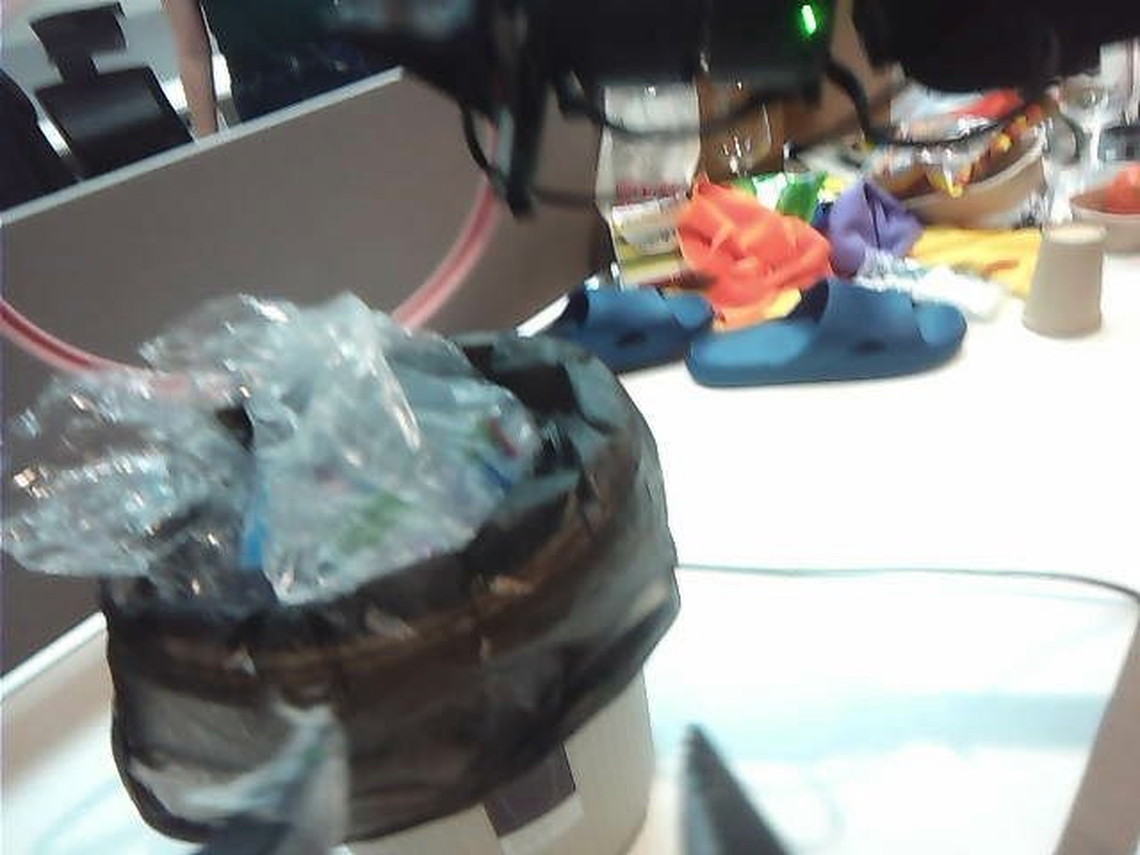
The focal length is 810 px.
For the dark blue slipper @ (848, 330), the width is 0.101 m.
